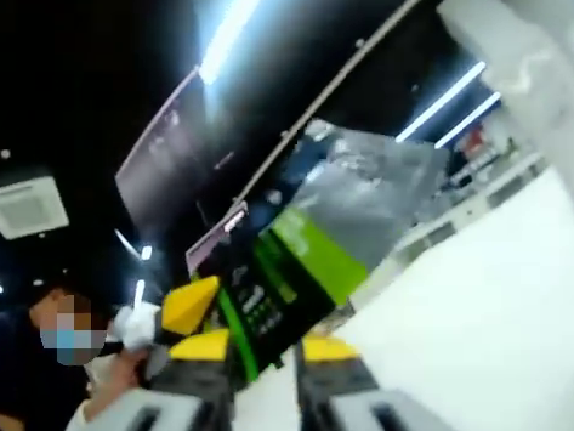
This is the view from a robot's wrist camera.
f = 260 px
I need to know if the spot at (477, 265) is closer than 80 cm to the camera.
yes
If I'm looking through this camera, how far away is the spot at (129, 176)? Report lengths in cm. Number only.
88.2
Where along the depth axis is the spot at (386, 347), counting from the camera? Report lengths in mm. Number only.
310
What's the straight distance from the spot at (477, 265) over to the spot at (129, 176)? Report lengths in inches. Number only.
45.5
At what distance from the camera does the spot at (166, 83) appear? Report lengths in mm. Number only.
1803
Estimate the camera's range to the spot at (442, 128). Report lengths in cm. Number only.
423.7
